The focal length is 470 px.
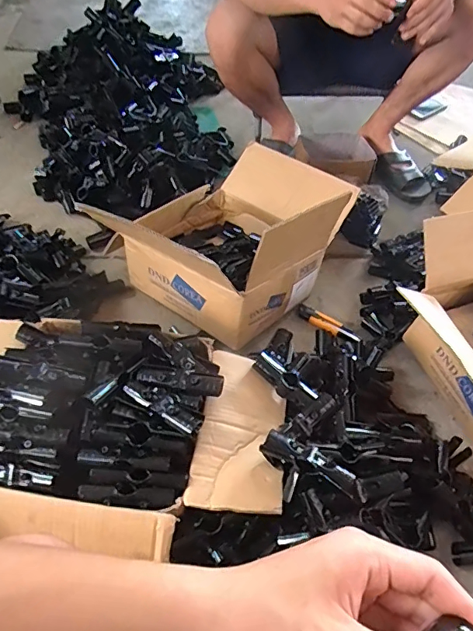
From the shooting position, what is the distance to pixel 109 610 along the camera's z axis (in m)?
0.231

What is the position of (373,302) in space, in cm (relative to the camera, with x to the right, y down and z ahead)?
(30.6, -2.8, 104.7)

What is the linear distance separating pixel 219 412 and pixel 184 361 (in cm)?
10.0

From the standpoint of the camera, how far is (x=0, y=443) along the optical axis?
0.661 metres

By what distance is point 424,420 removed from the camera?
0.851m

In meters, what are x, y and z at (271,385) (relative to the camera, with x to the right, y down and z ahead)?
(0.059, 0.117, 0.784)

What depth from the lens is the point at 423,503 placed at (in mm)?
769

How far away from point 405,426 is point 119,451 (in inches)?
17.96

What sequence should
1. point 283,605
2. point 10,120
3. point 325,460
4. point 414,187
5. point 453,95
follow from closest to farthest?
point 283,605 → point 325,460 → point 414,187 → point 10,120 → point 453,95

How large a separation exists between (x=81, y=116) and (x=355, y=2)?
89.2 centimetres

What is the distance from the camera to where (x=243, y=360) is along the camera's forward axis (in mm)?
802

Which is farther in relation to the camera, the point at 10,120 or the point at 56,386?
the point at 10,120

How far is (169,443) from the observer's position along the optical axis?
0.660m

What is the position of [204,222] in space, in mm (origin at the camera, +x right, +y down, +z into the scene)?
(-76, -221, 1135)

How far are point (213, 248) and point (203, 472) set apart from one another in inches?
20.89

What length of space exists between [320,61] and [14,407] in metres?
1.083

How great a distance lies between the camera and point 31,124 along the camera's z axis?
146.0cm

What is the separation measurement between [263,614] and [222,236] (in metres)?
0.996

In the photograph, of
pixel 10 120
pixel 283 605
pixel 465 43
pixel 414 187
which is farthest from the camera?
pixel 10 120

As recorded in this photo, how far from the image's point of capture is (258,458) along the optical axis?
692mm

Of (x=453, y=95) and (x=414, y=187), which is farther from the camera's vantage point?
(x=453, y=95)

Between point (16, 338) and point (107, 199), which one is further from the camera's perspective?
point (107, 199)

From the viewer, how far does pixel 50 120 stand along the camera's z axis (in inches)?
56.83
